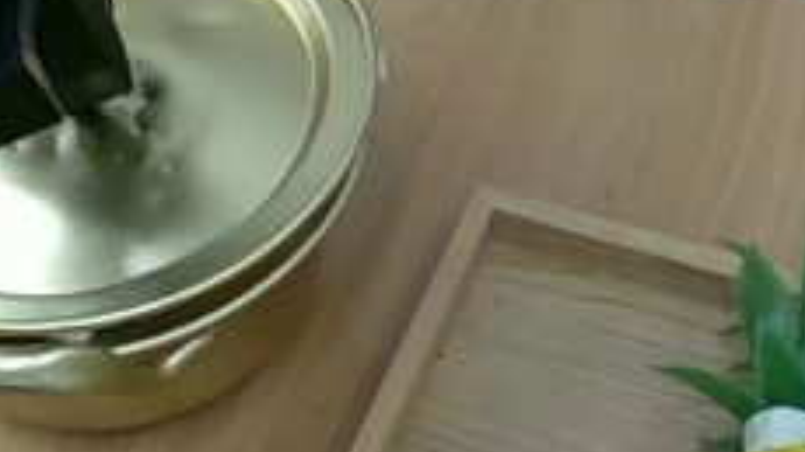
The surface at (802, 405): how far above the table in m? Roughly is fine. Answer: 0.05 meters.
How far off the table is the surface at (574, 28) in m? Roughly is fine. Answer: 0.00 meters.
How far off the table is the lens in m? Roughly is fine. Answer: 0.35 meters.
